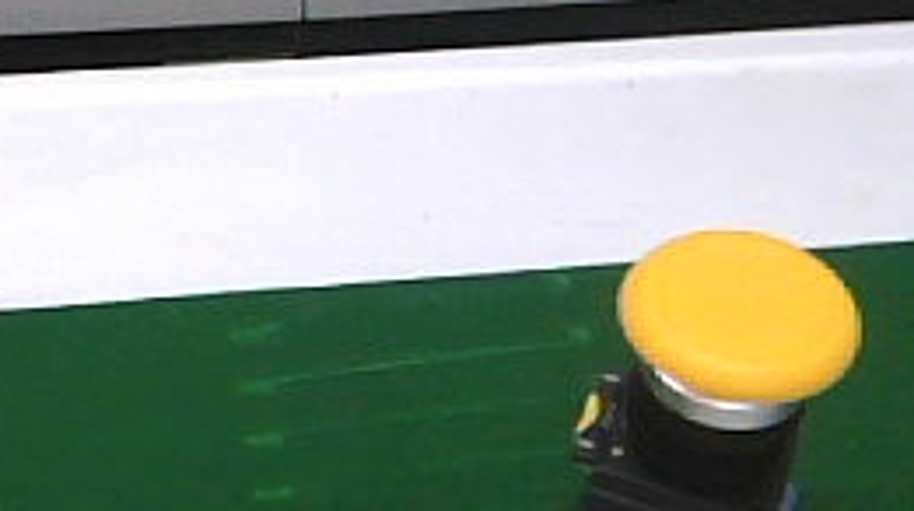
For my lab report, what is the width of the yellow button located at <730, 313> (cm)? ~3.8 cm.
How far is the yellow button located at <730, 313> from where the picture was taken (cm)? ~28.8 cm.
